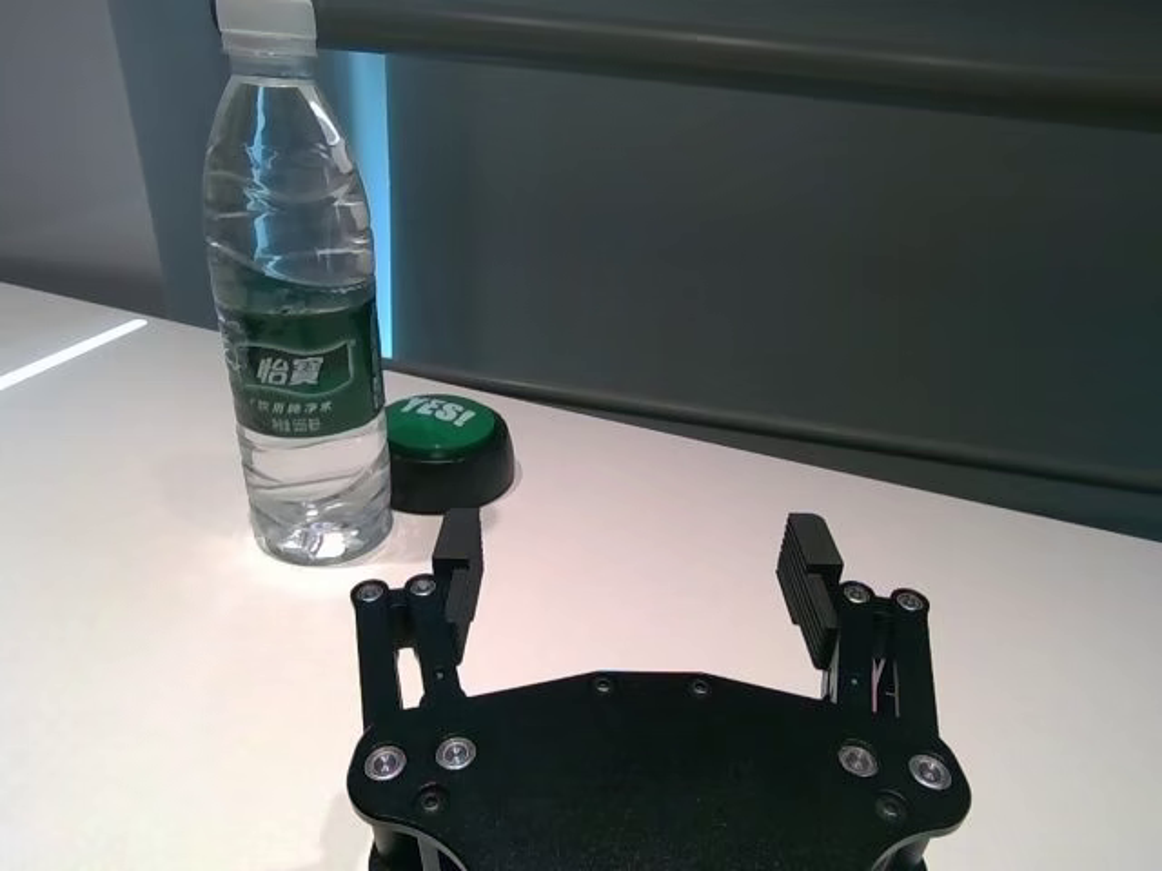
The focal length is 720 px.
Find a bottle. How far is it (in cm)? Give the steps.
Location: (287, 218)
Edge pixels: (213, 287), (372, 273)
Apparent size = √((372 - 213)² + (287 - 273)²) = 160 px
Actual size ≈ 6.0 cm
Depth = focal length · actual size / apparent size = 720 · 6.0 / 160 = 27.0 cm
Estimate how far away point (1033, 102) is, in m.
0.59
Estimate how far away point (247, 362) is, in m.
0.28
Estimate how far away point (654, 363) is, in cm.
100.3
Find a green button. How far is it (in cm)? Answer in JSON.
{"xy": [429, 427], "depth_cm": 38.1}
